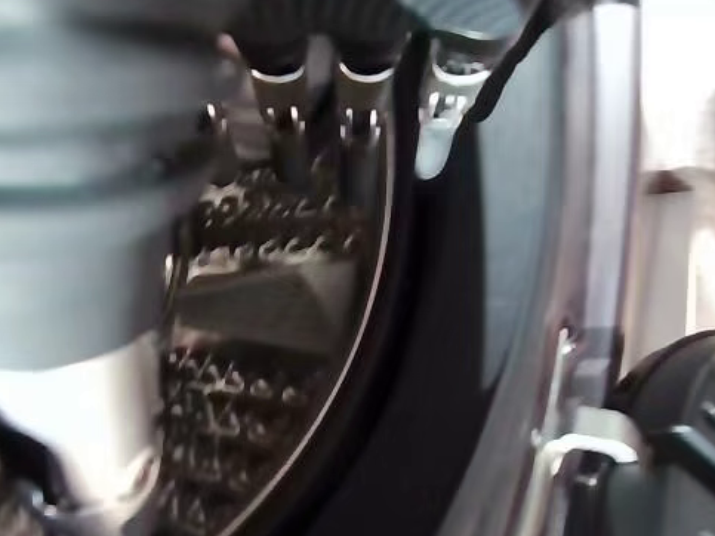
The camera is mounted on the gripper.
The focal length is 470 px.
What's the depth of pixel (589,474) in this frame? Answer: Pixel (589,474) sits about 190 millimetres away.
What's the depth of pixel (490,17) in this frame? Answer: Pixel (490,17) sits about 82 millimetres away.
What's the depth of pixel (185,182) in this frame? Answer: Pixel (185,182) sits about 61 millimetres away.
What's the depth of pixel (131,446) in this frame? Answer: Pixel (131,446) sits about 74 millimetres away.
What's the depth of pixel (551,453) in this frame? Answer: Pixel (551,453) sits about 193 millimetres away.
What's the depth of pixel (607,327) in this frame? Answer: Pixel (607,327) sits about 247 millimetres away.
